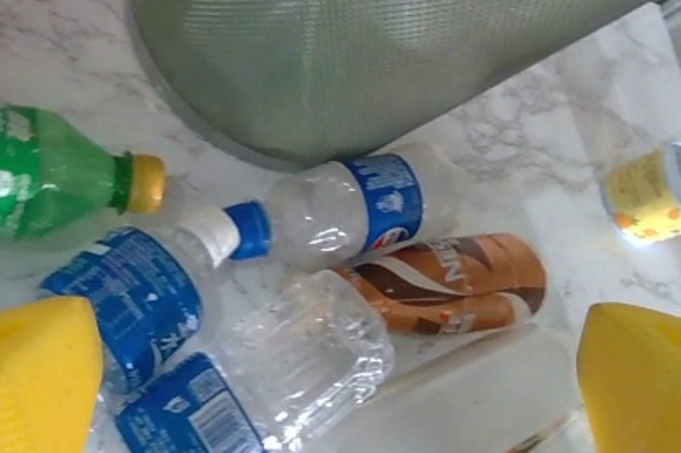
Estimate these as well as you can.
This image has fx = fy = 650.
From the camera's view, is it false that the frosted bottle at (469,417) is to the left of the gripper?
yes
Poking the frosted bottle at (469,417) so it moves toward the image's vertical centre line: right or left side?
right
